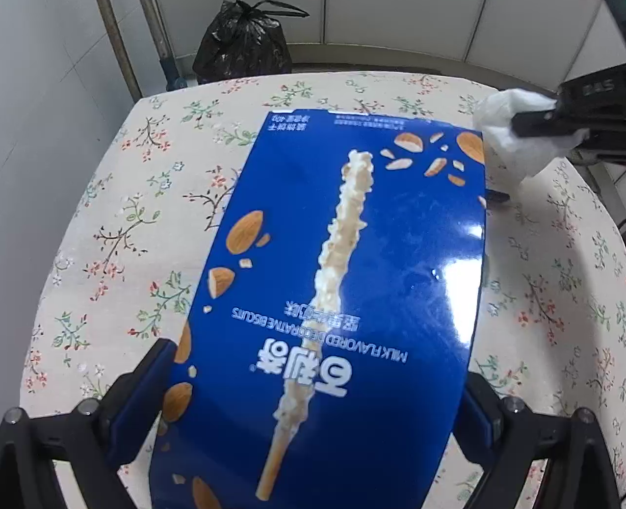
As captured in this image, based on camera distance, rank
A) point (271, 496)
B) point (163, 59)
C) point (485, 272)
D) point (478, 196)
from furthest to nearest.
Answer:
point (163, 59), point (485, 272), point (478, 196), point (271, 496)

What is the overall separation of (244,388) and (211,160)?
0.180m

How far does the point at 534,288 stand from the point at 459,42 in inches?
29.34

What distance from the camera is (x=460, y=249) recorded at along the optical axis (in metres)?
0.083

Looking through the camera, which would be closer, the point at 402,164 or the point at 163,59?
the point at 402,164

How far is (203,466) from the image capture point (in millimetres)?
73

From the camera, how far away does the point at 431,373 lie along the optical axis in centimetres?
7.3

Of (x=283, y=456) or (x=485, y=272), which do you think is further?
(x=485, y=272)

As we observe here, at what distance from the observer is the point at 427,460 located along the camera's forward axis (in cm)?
6.3

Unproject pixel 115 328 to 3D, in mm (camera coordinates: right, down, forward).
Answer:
(-129, 48, 163)

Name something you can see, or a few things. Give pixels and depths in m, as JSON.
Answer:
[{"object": "floral tablecloth", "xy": [125, 244], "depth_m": 0.183}, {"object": "flat blue biscuit box", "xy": [331, 322], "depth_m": 0.083}, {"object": "tied black rubbish bag", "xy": [243, 48], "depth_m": 0.459}]

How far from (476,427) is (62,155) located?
0.492 metres

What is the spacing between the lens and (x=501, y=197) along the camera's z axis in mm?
213

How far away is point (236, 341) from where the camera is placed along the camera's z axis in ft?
0.285

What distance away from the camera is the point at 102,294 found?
17.1 cm

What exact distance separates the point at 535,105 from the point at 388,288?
0.165 metres

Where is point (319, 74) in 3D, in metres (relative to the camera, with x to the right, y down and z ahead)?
(0.008, -0.185, 0.271)

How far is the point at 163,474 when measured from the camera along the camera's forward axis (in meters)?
0.073
